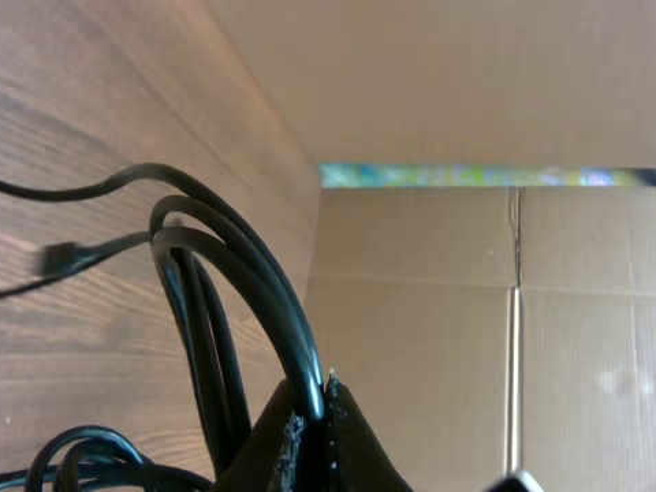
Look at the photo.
What is the depth value of pixel (559, 138)?
a) 76.2 cm
b) 122.6 cm
c) 197.4 cm
d) 47.3 cm
=> a
How far off is pixel (518, 32) from whoever took this picture?
a) 91.8 cm
b) 55.7 cm
=> b
From this vantage point, how far off is pixel (26, 268)?
a) 63.6 cm
b) 36.3 cm
c) 11.8 cm
d) 20.7 cm
=> b
